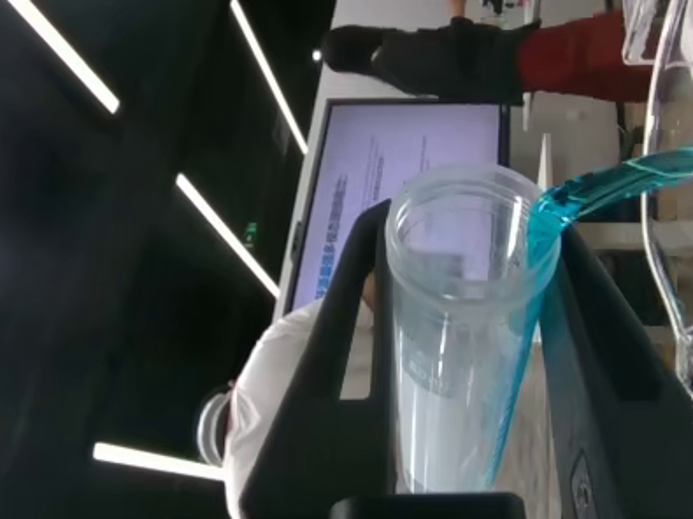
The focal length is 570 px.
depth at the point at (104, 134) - 421 cm
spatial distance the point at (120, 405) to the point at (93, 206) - 144 cm
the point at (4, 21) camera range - 367 cm
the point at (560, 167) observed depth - 340 cm
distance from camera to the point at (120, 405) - 430 cm
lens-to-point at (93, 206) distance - 415 cm
